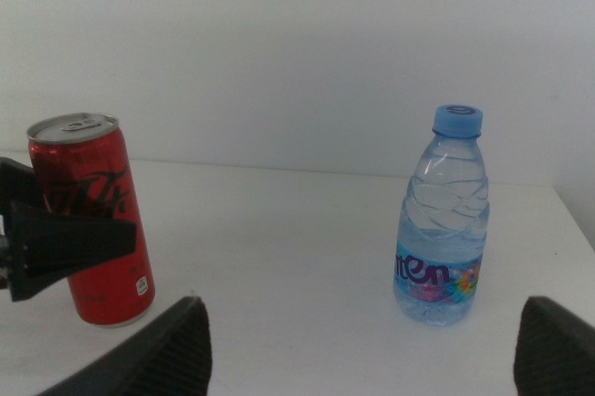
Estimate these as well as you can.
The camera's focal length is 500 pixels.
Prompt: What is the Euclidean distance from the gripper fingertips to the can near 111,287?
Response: around 294 mm

